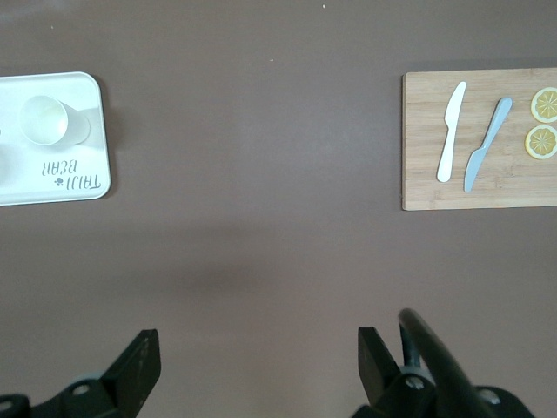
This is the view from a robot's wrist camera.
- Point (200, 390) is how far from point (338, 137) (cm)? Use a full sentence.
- In the real scene, point (338, 137) and point (200, 390) are separated by 54.7 cm, point to point.
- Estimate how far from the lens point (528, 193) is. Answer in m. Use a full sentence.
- Point (528, 193) has a depth from the camera of 0.594 m.
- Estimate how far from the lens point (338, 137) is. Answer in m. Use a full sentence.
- The camera is separated from point (338, 137) by 0.598 m.
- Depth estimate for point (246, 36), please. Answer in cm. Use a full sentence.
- The camera sees point (246, 36) at a depth of 58.1 cm.
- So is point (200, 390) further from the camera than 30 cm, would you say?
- yes
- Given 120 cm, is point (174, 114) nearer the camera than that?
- yes
